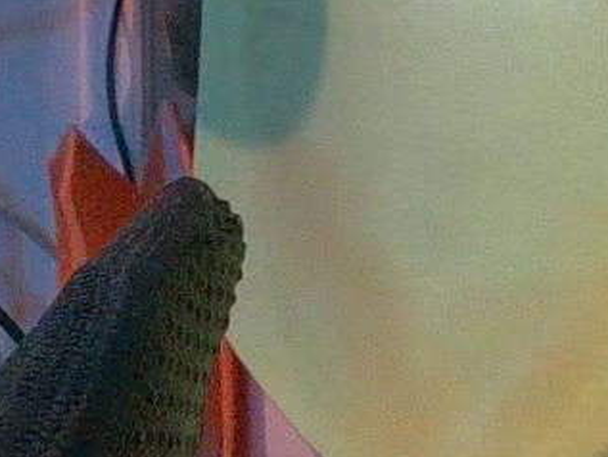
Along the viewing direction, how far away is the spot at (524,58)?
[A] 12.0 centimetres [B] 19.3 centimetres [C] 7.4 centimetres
A
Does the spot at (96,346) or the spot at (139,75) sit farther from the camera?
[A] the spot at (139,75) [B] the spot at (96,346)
A
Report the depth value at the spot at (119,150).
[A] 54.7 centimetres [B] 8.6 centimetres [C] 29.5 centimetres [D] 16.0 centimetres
A
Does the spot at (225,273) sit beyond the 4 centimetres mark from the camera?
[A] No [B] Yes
B
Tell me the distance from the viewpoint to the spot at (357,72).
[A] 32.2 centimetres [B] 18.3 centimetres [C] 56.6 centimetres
B
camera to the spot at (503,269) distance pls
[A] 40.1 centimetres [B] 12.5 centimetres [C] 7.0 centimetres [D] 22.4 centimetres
B
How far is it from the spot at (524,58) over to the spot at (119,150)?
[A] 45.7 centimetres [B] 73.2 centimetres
A
